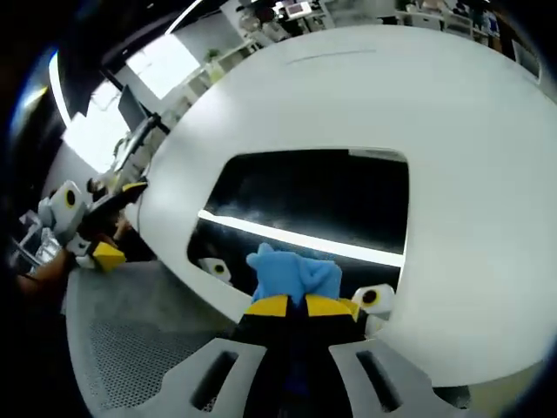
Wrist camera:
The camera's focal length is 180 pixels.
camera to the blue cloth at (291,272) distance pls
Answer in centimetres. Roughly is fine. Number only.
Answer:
11
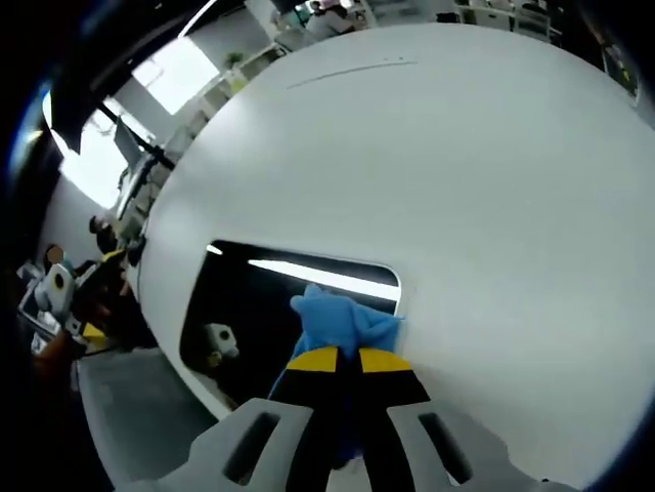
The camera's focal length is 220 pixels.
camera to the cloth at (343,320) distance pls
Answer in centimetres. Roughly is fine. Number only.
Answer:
11
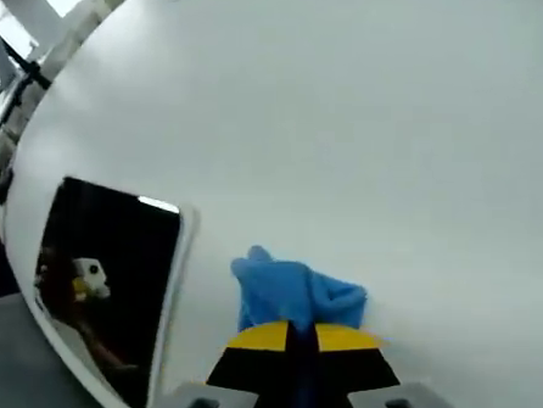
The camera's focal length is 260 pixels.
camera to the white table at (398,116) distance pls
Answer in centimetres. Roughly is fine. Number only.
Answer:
14
